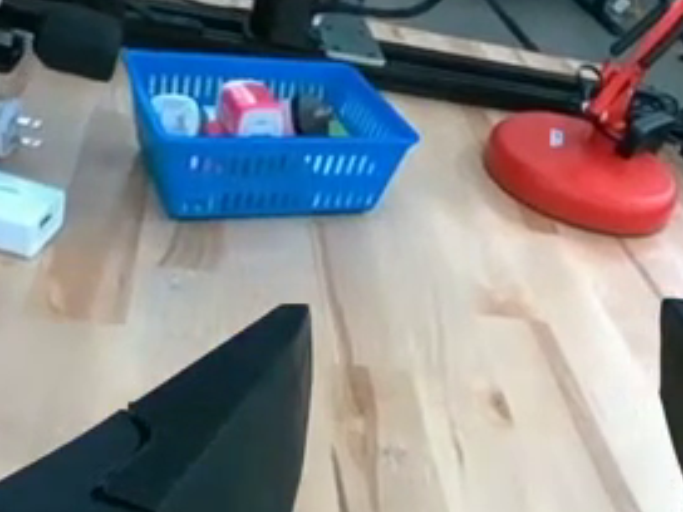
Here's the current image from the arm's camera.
Input: Which has the larger depth value, pixel [184, 124] or pixel [121, 337]?
A) pixel [184, 124]
B) pixel [121, 337]
Output: A)
Input: Pixel [43, 377] — depth?
A) 73.6 centimeters
B) 34.6 centimeters
Output: B)
Input: Let me know the depth of pixel [621, 254].
A) 53.3 centimeters
B) 195.8 centimeters
C) 375.3 centimeters
D) 102.2 centimeters
Output: A)
